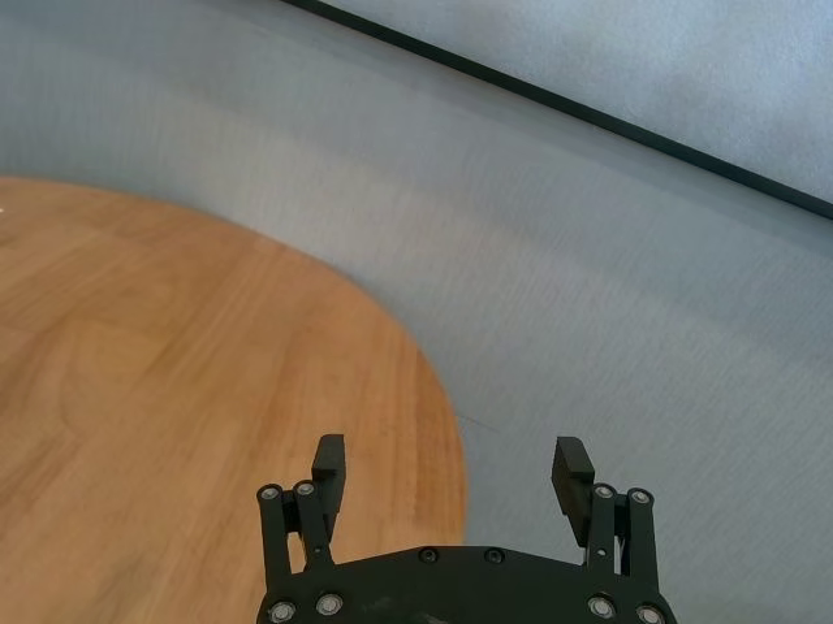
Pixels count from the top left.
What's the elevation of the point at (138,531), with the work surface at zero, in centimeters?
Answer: Its height is 0.0cm.
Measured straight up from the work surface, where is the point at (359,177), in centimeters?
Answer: It's 10.6cm up.
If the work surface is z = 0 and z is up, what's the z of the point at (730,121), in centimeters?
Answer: Its height is 27.5cm.
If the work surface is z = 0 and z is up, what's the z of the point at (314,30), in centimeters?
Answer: It's 22.3cm up.
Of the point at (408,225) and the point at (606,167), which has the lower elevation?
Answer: It's the point at (408,225).
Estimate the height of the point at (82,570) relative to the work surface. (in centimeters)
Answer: It's 0.0cm up.
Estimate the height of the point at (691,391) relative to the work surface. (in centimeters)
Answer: Its height is 3.2cm.
